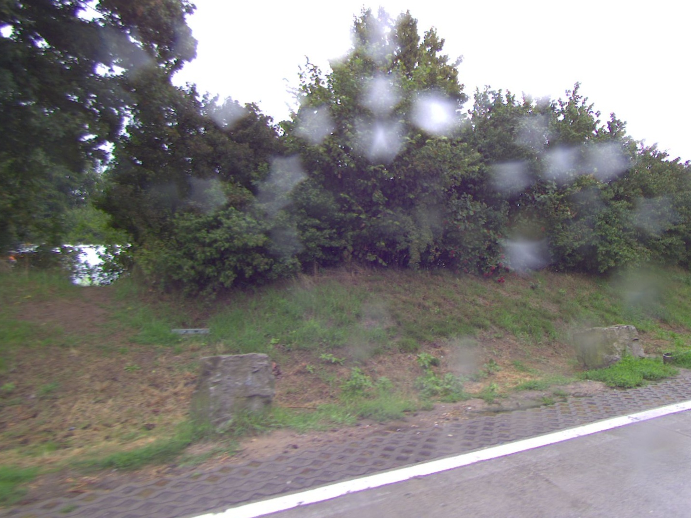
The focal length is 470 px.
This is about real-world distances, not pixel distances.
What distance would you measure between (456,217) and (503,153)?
2.44 metres

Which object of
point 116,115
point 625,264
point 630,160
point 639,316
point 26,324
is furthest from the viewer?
point 630,160

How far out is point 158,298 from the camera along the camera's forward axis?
26.0ft

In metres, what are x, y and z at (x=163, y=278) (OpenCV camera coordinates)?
(-3.00, 0.31, 8.16)

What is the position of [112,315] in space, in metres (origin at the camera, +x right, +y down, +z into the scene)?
(-3.26, 0.76, 6.97)

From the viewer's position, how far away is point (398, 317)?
8.03 meters

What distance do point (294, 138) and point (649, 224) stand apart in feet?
31.8

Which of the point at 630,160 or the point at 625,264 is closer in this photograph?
the point at 625,264

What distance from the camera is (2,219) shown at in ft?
23.6

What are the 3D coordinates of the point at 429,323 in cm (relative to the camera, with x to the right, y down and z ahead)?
(147, 106, 810)

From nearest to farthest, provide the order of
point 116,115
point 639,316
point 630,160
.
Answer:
point 116,115 < point 639,316 < point 630,160

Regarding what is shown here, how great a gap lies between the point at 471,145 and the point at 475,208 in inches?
57.6

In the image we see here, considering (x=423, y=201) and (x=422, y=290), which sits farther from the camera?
(x=423, y=201)

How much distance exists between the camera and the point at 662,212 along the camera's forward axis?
482 inches

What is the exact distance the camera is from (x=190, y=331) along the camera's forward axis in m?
7.03

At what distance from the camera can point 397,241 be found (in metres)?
9.47

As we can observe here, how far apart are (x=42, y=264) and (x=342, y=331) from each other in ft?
15.8

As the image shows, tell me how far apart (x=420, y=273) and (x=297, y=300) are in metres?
2.83

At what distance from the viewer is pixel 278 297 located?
26.3 feet

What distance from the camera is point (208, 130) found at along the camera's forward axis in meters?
8.75

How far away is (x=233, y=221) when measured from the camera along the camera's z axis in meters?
7.56

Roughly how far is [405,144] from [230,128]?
340 cm

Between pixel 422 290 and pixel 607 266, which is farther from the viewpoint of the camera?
pixel 607 266
